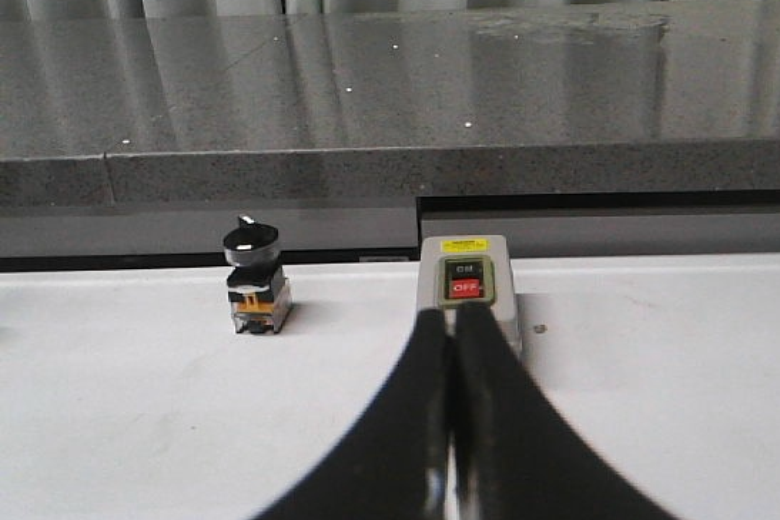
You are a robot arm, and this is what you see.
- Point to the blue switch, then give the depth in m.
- I don't see the blue switch anywhere in the frame.
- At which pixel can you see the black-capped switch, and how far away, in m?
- (254, 271), 0.445 metres
